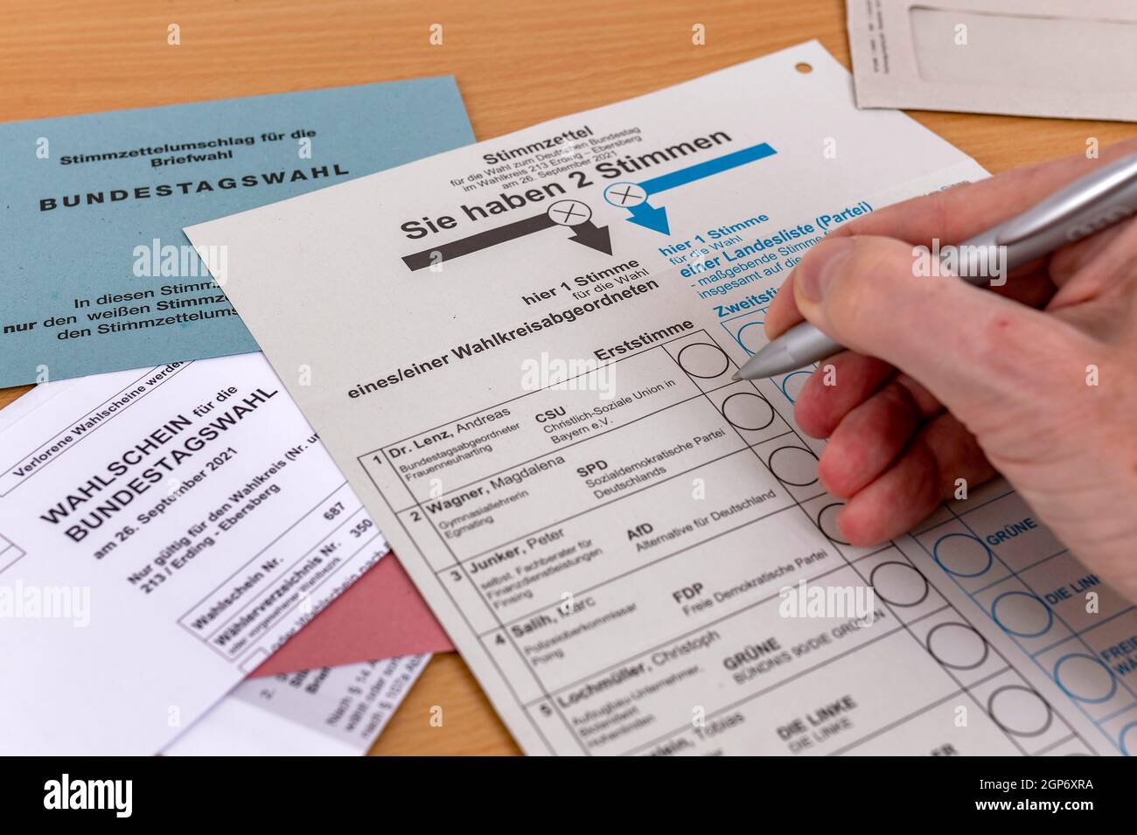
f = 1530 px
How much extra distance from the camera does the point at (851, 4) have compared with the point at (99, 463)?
6.5 inches
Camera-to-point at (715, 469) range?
17.3 inches
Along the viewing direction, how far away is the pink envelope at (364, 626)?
16.2 inches
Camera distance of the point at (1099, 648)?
16.0 inches
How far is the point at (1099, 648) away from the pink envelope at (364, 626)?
7.7 inches
